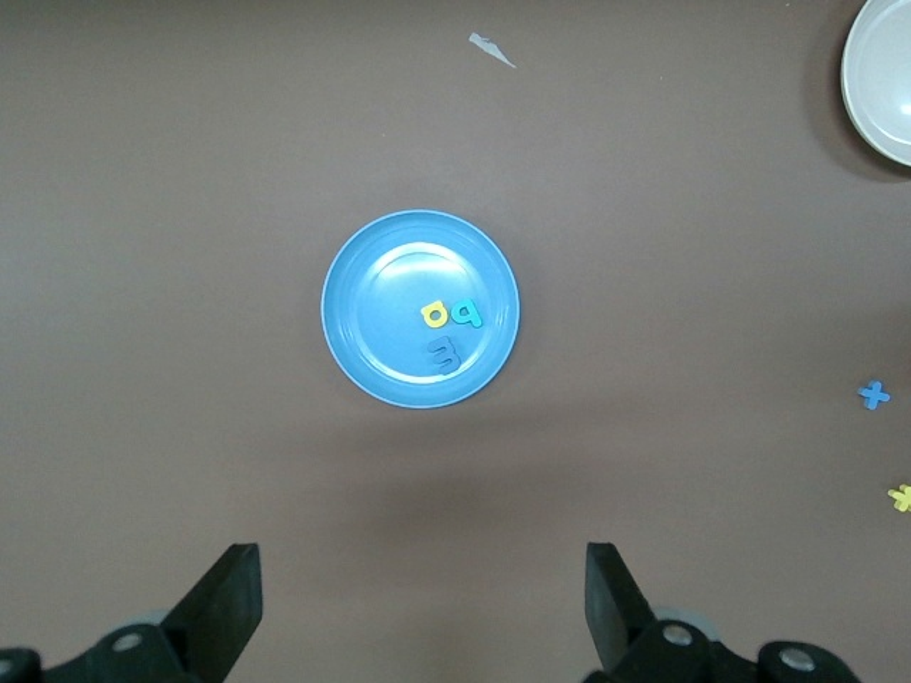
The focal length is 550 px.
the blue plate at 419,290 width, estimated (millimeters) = 196
